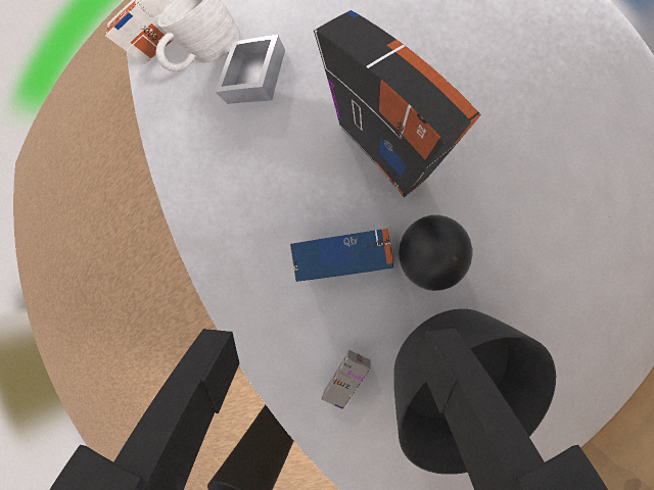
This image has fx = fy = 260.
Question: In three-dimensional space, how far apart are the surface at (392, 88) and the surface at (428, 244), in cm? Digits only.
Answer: 10.0

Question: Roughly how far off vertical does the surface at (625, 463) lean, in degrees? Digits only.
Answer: 0

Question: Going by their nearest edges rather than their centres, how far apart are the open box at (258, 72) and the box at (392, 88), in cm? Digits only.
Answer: 7.9

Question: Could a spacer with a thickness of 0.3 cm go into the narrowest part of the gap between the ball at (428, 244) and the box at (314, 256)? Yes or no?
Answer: yes

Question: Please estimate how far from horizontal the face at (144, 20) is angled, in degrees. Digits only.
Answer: 90

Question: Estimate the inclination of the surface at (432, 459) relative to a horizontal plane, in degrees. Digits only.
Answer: 89

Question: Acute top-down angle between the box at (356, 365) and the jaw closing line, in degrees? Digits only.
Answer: 63

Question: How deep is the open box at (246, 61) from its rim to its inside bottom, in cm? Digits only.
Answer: 2.1

